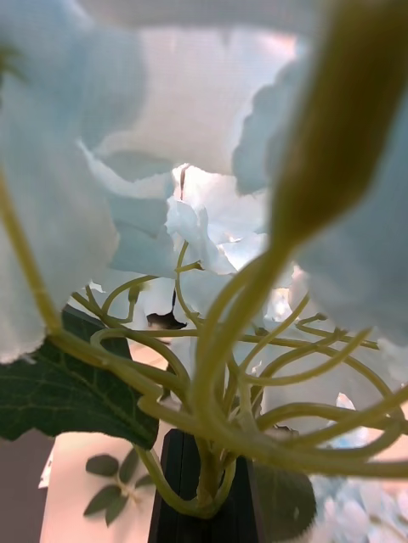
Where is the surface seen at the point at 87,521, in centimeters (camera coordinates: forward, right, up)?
(46.7, -15.8, -35.3)

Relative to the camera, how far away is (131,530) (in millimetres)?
433

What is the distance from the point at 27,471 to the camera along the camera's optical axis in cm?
155.0

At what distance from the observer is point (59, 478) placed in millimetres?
542

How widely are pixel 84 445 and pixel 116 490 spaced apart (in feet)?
0.423

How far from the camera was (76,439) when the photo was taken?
595 mm

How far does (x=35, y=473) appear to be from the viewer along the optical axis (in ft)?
4.991

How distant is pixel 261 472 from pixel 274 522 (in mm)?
53

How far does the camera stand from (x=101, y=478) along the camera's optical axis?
51.1 centimetres

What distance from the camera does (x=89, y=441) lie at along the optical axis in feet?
1.898

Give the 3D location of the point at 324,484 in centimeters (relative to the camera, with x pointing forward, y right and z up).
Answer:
(34.0, 12.8, -21.8)

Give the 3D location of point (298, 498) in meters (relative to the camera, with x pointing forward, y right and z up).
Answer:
(0.342, 0.103, -0.234)

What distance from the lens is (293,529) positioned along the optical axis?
0.350 m

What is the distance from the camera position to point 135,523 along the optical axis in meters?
0.437
